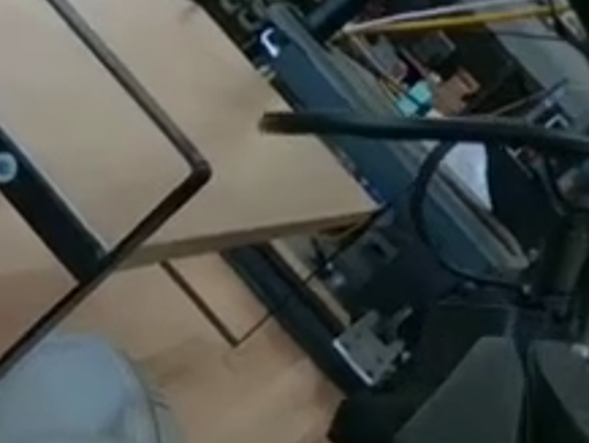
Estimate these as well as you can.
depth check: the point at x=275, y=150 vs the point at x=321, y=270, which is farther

The point at x=321, y=270

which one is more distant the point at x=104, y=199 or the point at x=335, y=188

The point at x=335, y=188

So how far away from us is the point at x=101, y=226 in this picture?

Approximately 24.9 cm

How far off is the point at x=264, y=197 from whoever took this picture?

Approximately 41.9 cm

